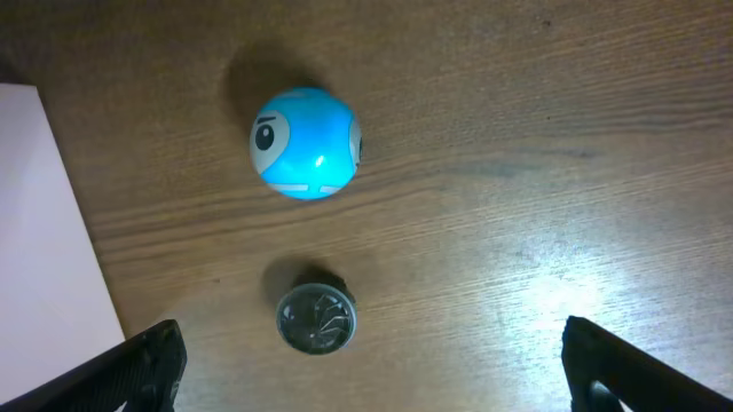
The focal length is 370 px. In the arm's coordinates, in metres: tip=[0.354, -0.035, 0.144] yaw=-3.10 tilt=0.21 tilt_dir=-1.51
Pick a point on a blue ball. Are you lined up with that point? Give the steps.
Blue ball: pixel (306, 133)
Where the gripper would land: (365, 206)
Offset right in the image ~ -0.029 m
Offset up in the image ~ 0.049 m
Image right, in the arm's axes = (cos(yaw), sin(yaw)) = (cos(-3.10), sin(-3.10)) = (-0.999, -0.042)
Image up, in the arm's axes = (-sin(yaw), cos(yaw)) = (0.042, -0.999)
Move = offset right * image right + offset up * image up = -0.029 * (-0.999, -0.042) + 0.049 * (0.042, -0.999) = (0.031, -0.048) m
Goal = tip + move = (0.354, -0.035) + (0.031, -0.048) = (0.385, -0.083) m
Length of the move = sqrt(0.031**2 + (-0.048)**2) = 0.057 m
Lined up (within 0.02 m)? 0.057 >= 0.02, so no
